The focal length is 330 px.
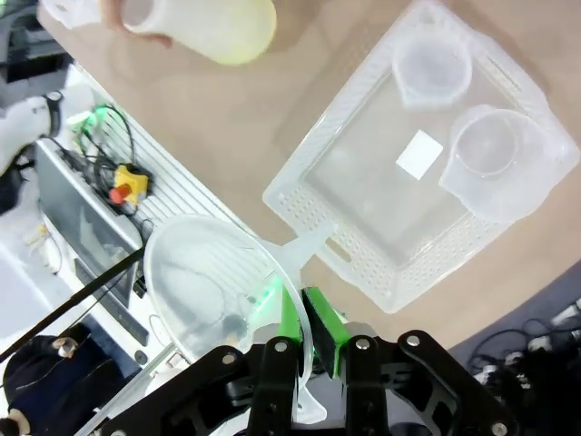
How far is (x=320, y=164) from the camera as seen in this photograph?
419 mm

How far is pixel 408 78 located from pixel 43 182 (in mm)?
1233

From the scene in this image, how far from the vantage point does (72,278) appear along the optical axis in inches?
46.08

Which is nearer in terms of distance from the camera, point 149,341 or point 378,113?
point 378,113

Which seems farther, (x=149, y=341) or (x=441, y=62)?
(x=149, y=341)

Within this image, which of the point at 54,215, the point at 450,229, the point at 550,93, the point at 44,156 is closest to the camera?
the point at 550,93

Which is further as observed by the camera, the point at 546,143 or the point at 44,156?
the point at 44,156

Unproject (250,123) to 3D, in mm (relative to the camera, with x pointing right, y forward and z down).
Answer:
(-59, 438, -136)

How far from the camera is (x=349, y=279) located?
387mm

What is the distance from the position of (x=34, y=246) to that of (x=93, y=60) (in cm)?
97.6

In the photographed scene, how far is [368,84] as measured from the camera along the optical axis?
1.077ft

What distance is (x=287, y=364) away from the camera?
0.307 ft

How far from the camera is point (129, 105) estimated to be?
0.519m

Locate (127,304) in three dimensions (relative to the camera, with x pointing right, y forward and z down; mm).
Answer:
(-563, 1001, 280)

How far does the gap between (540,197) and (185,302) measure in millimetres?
306

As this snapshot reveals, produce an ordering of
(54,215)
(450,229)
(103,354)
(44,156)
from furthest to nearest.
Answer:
(103,354)
(54,215)
(44,156)
(450,229)

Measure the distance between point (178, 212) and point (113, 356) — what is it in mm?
1102

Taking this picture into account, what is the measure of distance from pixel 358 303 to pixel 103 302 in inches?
41.46

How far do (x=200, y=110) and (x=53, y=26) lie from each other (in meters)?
0.536

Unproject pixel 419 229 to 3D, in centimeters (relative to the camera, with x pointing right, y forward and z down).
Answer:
(16.1, 39.8, 0.9)

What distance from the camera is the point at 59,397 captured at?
1.059m

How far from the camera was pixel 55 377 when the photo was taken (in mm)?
1100

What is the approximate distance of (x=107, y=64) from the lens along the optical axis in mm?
505
